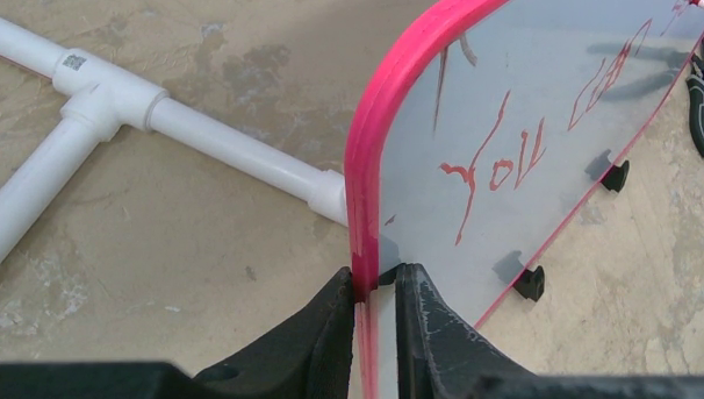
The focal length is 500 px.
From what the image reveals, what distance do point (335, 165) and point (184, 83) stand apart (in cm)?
13.2

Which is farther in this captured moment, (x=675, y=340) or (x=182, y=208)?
(x=675, y=340)

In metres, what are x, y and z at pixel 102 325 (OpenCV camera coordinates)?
(-0.153, 0.078, 0.329)

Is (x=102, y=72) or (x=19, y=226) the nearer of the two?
(x=19, y=226)

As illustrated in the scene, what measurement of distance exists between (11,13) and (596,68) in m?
0.412

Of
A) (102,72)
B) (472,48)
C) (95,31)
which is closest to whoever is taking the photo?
(472,48)

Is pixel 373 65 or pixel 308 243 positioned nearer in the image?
pixel 308 243

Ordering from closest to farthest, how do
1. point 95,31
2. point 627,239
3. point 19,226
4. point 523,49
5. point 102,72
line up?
point 523,49, point 19,226, point 102,72, point 95,31, point 627,239

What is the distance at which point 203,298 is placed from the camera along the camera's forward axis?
1.137 feet

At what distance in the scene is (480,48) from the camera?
110 millimetres

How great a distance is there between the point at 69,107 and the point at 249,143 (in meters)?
0.115

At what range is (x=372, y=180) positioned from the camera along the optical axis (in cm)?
10.7

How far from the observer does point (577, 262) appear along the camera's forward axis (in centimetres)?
41.7

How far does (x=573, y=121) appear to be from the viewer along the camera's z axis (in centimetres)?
21.0

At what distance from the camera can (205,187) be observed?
0.373m

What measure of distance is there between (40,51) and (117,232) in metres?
0.132

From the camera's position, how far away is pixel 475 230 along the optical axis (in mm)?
189

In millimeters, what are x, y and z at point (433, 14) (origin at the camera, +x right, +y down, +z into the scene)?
(16, -35, 93)

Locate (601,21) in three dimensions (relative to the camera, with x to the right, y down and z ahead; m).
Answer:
(0.086, -0.062, 0.162)

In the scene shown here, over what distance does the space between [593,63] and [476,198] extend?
0.244ft

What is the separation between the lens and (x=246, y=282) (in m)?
0.356

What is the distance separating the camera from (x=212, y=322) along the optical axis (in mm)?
342

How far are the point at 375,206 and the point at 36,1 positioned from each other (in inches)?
15.88
